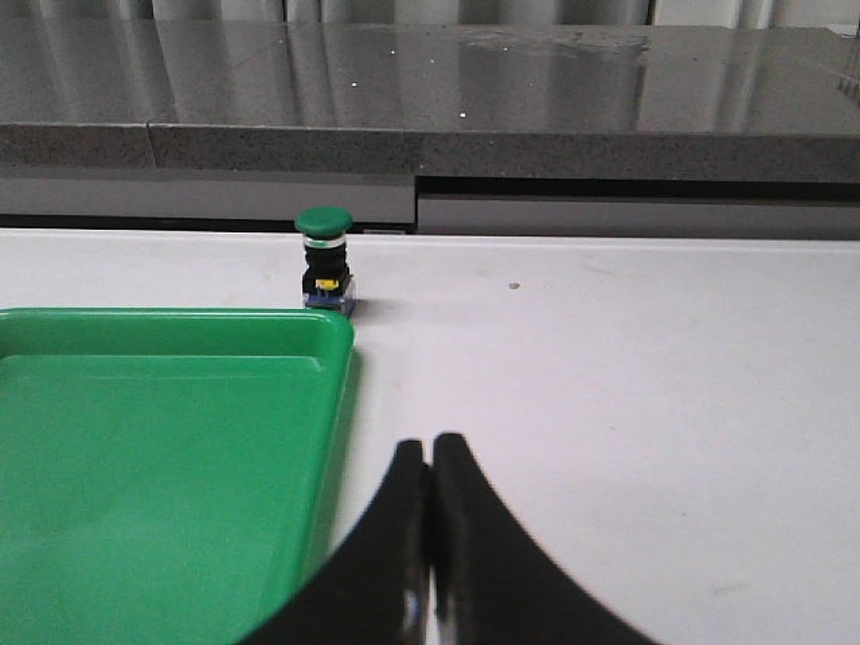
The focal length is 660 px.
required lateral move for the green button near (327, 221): Left
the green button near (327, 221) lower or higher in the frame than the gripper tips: Higher
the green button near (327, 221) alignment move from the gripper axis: 71 mm left, then 30 mm down
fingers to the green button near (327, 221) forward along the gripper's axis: 334 mm
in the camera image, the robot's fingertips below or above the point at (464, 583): Above
